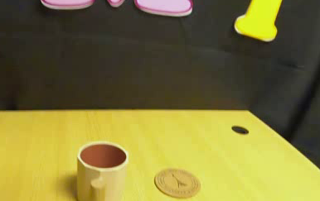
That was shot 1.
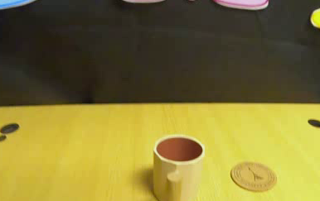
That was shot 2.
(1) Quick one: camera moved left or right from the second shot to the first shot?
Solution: right
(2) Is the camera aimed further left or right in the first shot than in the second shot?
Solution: right
